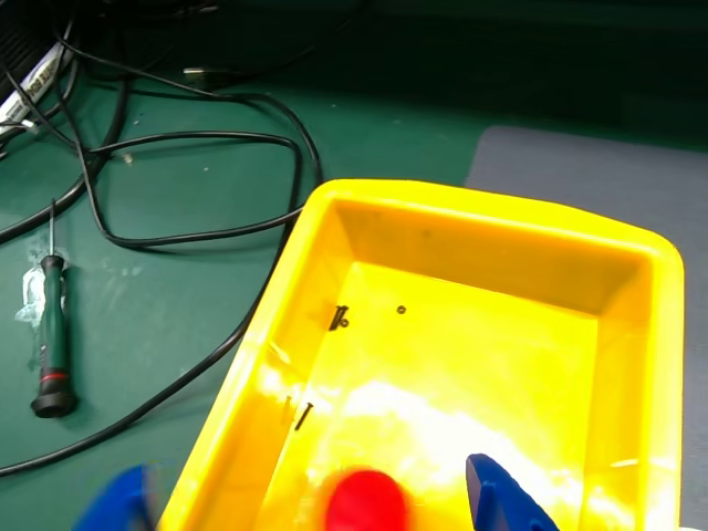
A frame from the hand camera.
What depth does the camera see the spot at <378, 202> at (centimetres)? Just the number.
18.2
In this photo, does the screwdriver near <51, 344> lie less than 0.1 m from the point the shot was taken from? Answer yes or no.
no
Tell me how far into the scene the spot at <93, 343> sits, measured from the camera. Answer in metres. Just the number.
0.246
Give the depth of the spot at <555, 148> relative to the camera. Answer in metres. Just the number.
0.240
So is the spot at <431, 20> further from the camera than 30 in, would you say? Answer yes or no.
no
